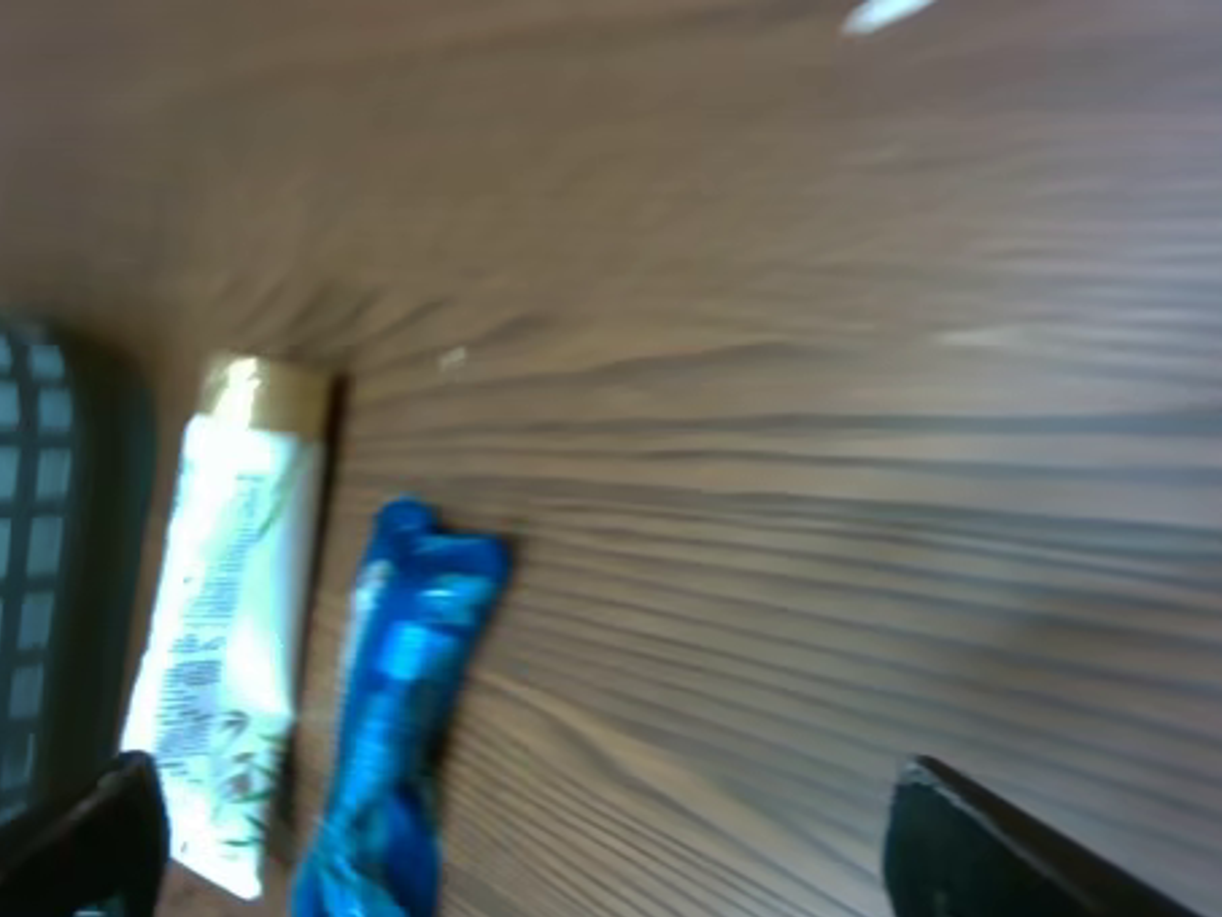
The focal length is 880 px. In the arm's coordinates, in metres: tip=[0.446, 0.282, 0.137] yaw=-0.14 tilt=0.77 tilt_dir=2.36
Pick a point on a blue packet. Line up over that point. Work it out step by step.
Blue packet: at (362, 891)
Going straight down, the gripper lands at: (898, 632)
Offset right in the image ~ -0.159 m
Offset up in the image ~ -0.099 m
Image right, in the arm's axes = (cos(yaw), sin(yaw)) = (cos(-0.14), sin(-0.14)) = (0.990, -0.140)
Image up, in the arm's axes = (-sin(yaw), cos(yaw)) = (0.140, 0.990)
Move = offset right * image right + offset up * image up = -0.159 * (0.990, -0.140) + (-0.099) * (0.140, 0.990) = (-0.171, -0.076) m
Target = tip + move = (0.446, 0.282) + (-0.171, -0.076) = (0.275, 0.206) m
Length of the move = sqrt((-0.171)**2 + (-0.076)**2) = 0.187 m
Already lined up (within 0.02 m)? 0.187 >= 0.02, so no
